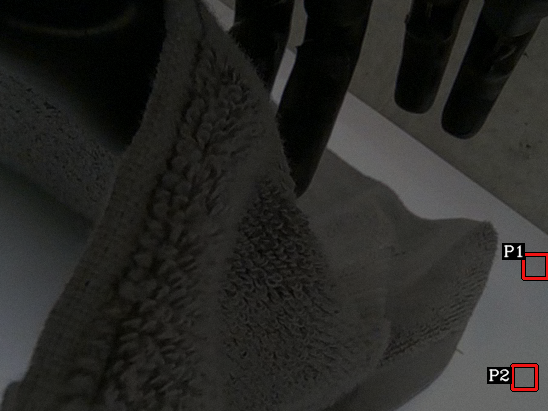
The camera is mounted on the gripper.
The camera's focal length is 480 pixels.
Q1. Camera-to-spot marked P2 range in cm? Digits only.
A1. 31.2

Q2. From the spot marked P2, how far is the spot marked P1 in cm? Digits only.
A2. 22.4

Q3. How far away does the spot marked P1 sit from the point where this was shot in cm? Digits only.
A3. 50.1

